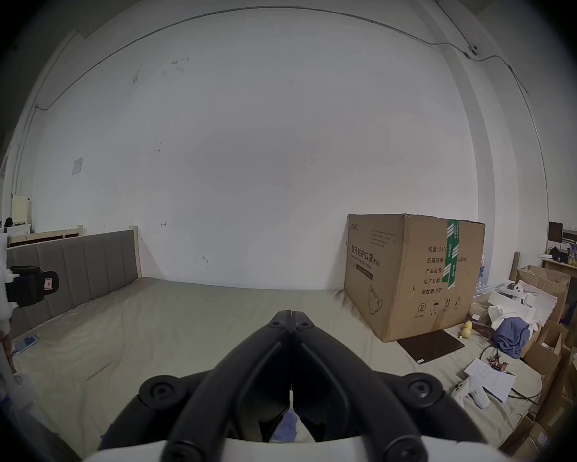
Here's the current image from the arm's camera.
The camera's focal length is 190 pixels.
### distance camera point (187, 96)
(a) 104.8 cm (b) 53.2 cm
a

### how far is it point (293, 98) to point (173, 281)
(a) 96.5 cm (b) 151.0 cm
b

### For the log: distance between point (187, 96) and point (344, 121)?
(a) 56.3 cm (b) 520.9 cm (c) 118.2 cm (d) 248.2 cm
c

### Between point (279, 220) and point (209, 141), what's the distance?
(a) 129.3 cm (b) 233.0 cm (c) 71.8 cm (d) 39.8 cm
c

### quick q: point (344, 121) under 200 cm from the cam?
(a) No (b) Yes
b

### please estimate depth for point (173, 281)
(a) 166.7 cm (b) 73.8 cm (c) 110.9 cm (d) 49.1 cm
c

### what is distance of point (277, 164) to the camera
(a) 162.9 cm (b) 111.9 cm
b

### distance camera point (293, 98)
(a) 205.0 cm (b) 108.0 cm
b

